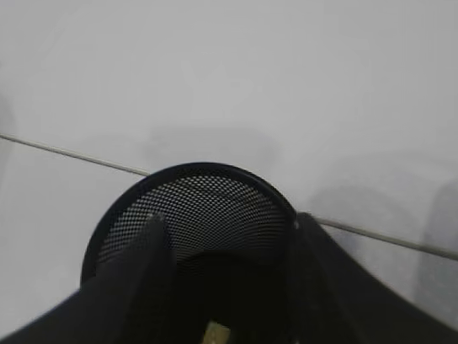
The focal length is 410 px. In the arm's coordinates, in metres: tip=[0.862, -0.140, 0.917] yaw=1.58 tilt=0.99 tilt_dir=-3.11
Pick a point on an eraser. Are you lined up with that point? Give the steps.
Eraser: pixel (218, 341)
Where the gripper would land if lowered straight down: (235, 308)
Offset right in the image ≈ -0.009 m
Offset up in the image ≈ -0.018 m
Image right, in the arm's axes = (cos(yaw), sin(yaw)) = (cos(1.58), sin(1.58)) = (-0.009, 1.000)
Image up, in the arm's axes = (-sin(yaw), cos(yaw)) = (-1.000, -0.009)
Move = offset right × image right + offset up × image up = -0.009 × (-0.009, 1.000) + (-0.018) × (-1.000, -0.009) = (0.018, -0.009) m
New position = tip + move = (0.862, -0.140) + (0.018, -0.009) = (0.880, -0.149) m
Distance to move = √(0.018² + (-0.009)²) = 0.02012 m
Lined up (within 0.02 m)? 0.02012 ≥ 0.02, so no
